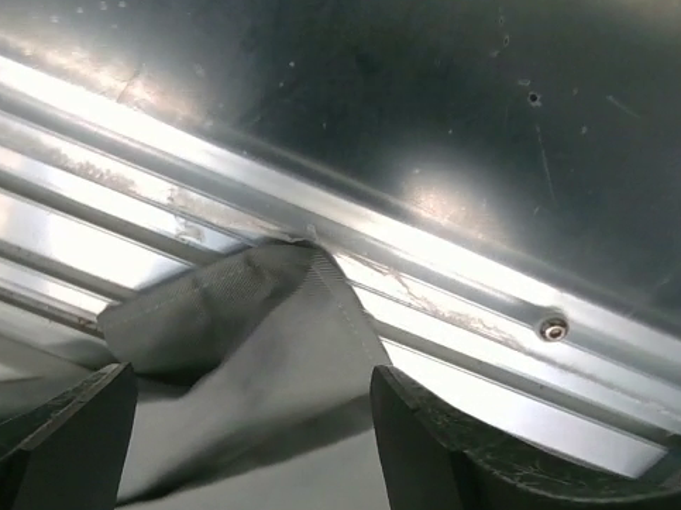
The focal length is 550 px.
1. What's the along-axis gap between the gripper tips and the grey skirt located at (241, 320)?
Estimated 0.052m.
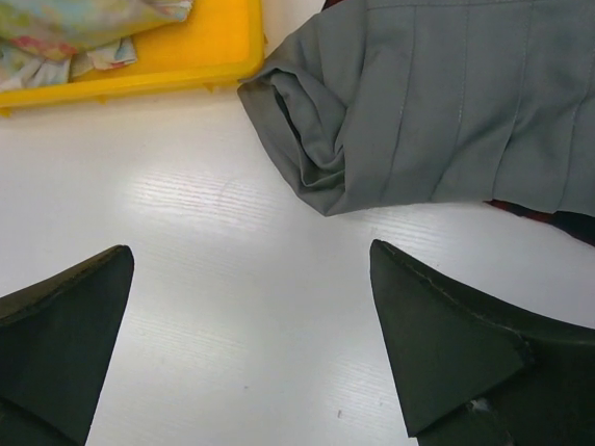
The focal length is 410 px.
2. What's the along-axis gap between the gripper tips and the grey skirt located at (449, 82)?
Estimated 0.165m.
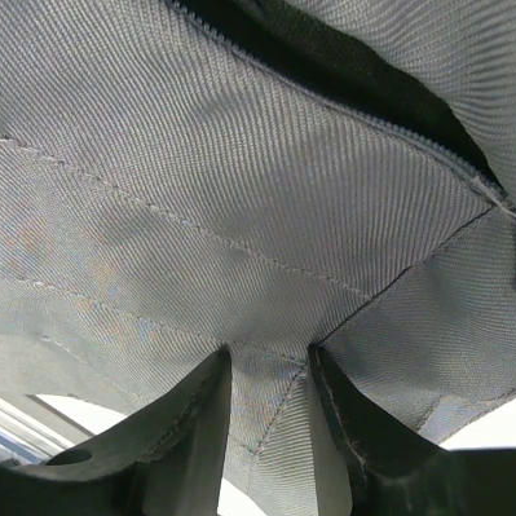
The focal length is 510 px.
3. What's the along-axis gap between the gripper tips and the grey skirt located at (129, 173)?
Estimated 0.008m.
